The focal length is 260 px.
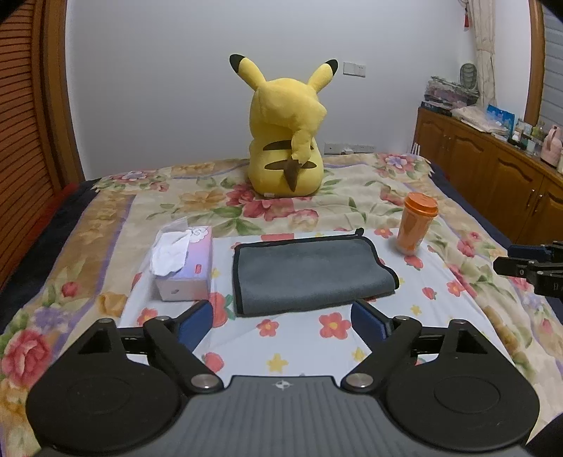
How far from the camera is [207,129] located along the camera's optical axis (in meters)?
1.53

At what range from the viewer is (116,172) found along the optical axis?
60.49 inches

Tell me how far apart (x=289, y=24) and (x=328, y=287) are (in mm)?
1608

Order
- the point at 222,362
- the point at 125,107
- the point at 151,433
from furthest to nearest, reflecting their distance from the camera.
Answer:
the point at 125,107, the point at 222,362, the point at 151,433

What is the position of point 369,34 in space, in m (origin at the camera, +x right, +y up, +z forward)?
(0.574, 1.403, 1.267)

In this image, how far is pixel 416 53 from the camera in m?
1.35

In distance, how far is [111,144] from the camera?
1410 millimetres

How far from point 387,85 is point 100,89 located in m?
1.96

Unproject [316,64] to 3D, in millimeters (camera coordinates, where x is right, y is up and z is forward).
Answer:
(206, 1148, 1385)

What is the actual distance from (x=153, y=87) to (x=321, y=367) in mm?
1711

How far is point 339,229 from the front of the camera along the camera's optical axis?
2.171ft

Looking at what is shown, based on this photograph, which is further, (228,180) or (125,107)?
(125,107)

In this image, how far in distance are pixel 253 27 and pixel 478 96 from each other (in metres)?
1.61

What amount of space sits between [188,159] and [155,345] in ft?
5.78

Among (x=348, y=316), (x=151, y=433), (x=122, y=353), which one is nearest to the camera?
(x=151, y=433)

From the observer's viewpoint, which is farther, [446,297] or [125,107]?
[125,107]

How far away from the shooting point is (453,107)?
1.34 metres

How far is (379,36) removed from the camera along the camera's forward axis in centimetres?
127.7

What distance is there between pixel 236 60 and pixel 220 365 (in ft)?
2.72

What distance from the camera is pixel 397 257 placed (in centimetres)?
55.3

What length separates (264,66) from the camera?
1.35m

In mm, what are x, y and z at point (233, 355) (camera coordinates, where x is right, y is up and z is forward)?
(-74, -163, 352)
